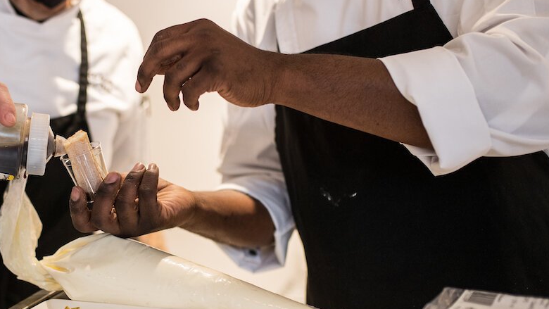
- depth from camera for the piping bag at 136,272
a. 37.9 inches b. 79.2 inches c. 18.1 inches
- a
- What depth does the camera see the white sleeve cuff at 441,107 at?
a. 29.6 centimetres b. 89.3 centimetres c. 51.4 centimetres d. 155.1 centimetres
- b
